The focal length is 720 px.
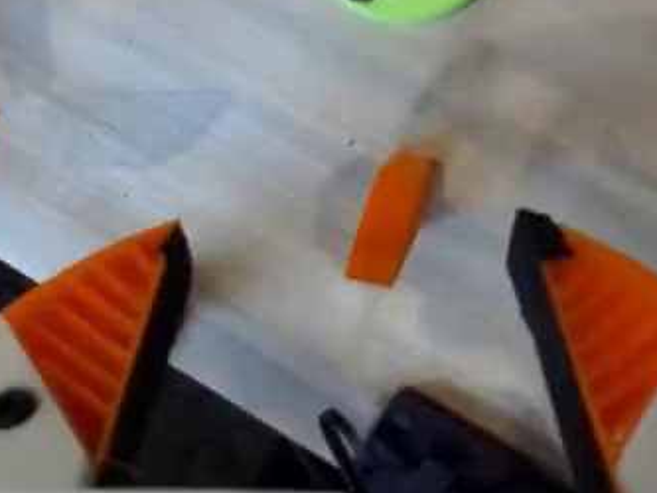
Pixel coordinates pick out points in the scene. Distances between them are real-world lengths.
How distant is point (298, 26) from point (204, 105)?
2.55 inches

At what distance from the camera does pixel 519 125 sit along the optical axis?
349 millimetres

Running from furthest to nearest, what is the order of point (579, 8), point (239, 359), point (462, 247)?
point (239, 359) → point (462, 247) → point (579, 8)

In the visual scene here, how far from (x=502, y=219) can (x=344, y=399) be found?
0.434ft

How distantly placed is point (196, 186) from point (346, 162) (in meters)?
0.083

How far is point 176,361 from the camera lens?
1.376 feet

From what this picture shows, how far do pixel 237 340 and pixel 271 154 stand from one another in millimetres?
107

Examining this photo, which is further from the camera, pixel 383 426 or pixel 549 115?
pixel 383 426

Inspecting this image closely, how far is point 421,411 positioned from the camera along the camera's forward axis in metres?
0.381

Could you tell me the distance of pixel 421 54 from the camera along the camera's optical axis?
13.80 inches

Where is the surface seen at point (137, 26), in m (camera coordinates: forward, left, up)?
(0.375, 0.100, 0.115)

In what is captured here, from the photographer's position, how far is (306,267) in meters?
0.388

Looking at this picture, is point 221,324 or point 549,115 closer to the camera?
point 549,115

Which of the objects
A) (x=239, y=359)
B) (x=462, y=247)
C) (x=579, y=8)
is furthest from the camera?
(x=239, y=359)

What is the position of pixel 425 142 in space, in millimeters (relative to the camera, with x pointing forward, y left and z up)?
(360, -48, 52)

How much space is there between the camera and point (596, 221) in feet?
1.153

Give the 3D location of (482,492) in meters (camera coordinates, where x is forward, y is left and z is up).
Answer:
(0.374, -0.079, -0.126)

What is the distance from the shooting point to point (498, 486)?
1.227ft

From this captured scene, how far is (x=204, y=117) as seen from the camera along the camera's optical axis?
14.92 inches

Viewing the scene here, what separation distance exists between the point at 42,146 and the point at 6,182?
0.032 metres

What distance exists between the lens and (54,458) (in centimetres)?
12.2

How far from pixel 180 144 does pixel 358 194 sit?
0.325 ft

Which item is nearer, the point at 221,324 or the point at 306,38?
the point at 306,38
